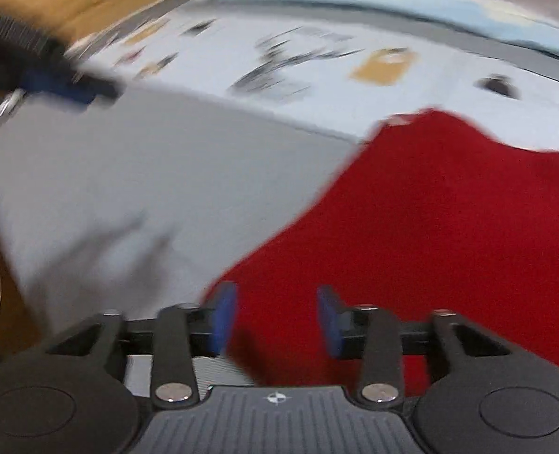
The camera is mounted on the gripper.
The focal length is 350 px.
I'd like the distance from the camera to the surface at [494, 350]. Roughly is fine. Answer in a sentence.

The picture puts the surface at [494, 350] at a depth of 3 in.

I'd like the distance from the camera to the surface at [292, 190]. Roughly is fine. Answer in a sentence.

The picture puts the surface at [292, 190] at a depth of 13 in.

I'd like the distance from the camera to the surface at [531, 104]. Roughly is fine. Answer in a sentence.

The picture puts the surface at [531, 104] at a depth of 15 in.

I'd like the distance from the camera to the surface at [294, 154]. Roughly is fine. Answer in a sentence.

The picture puts the surface at [294, 154] at a depth of 15 in.

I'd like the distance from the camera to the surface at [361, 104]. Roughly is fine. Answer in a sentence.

The picture puts the surface at [361, 104] at a depth of 16 in.

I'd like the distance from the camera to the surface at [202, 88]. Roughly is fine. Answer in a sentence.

The picture puts the surface at [202, 88] at a depth of 20 in.

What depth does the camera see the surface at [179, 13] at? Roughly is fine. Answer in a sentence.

Looking through the camera, the surface at [179, 13] is about 32 in away.

